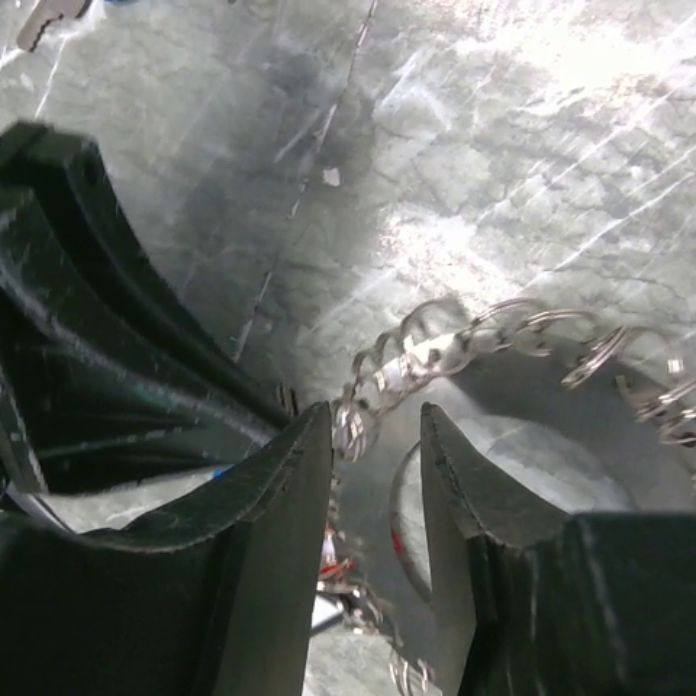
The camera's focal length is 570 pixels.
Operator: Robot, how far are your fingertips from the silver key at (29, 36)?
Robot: 221 mm
